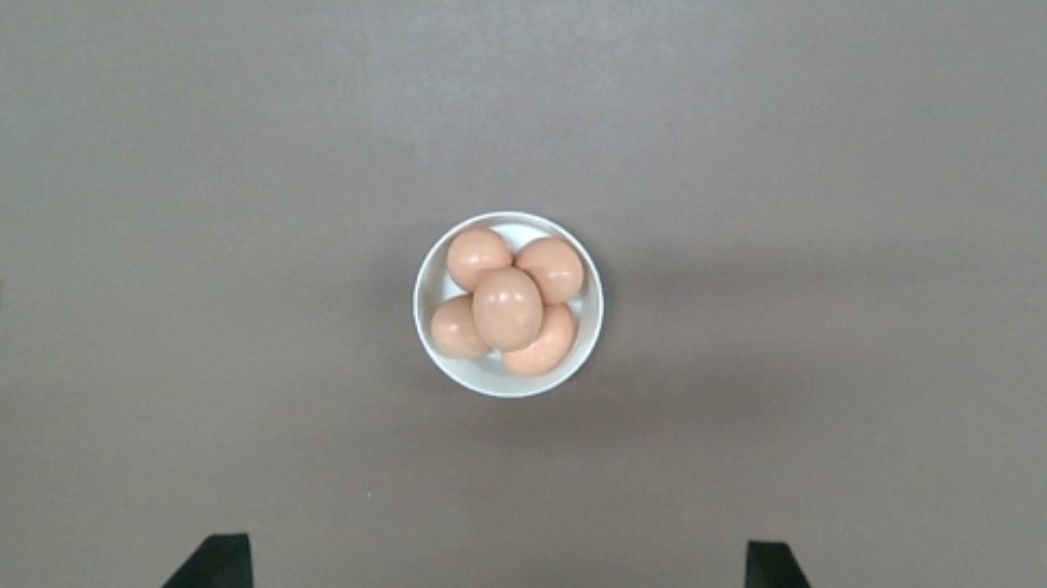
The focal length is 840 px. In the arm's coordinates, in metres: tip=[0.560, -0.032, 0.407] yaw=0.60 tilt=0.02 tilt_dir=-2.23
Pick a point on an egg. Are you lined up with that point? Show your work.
Egg: at (505, 292)
Where the gripper would land: (548, 280)
Offset right in the picture ≈ -0.027 m
Offset up in the picture ≈ -0.007 m
Picture right, in the arm's axes = (cos(yaw), sin(yaw)) = (cos(0.60), sin(0.60)) = (0.825, 0.565)
Picture up, in the arm's axes = (-sin(yaw), cos(yaw)) = (-0.565, 0.825)
Move = offset right · picture right + offset up · picture up = -0.027 · (0.825, 0.565) + (-0.007) · (-0.565, 0.825) = (-0.018, -0.021) m
Target = tip + move = (0.560, -0.032) + (-0.018, -0.021) = (0.542, -0.053) m
Length of the move = √((-0.018)² + (-0.021)²) = 0.028 m
Lined up (within 0.02 m)? 0.028 ≥ 0.02, so no
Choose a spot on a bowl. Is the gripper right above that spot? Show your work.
Bowl: at (481, 375)
Where the gripper would land: (548, 280)
Offset right in the picture ≈ -0.044 m
Offset up in the picture ≈ -0.063 m
Picture right, in the arm's axes = (cos(yaw), sin(yaw)) = (cos(0.60), sin(0.60)) = (0.825, 0.565)
Picture up, in the arm's axes = (-sin(yaw), cos(yaw)) = (-0.565, 0.825)
Move = offset right · picture right + offset up · picture up = -0.044 · (0.825, 0.565) + (-0.063) · (-0.565, 0.825) = (-0.001, -0.077) m
Target = tip + move = (0.560, -0.032) + (-0.001, -0.077) = (0.559, -0.109) m
Length of the move = √((-0.001)² + (-0.077)²) = 0.077 m
Lined up (within 0.02 m)? 0.077 ≥ 0.02, so no
